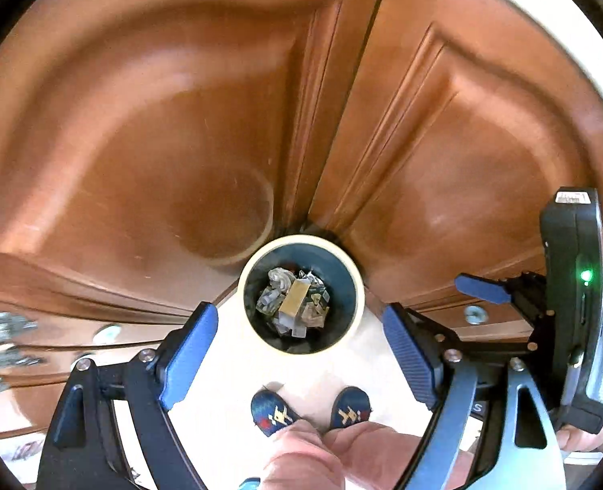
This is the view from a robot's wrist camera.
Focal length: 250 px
Operator: Locate any wooden cabinet doors with one point. It may not be in the frame, in which case answer 'null'.
Robot: (155,151)
Operator: Can you see the trash bin?
Robot: yes
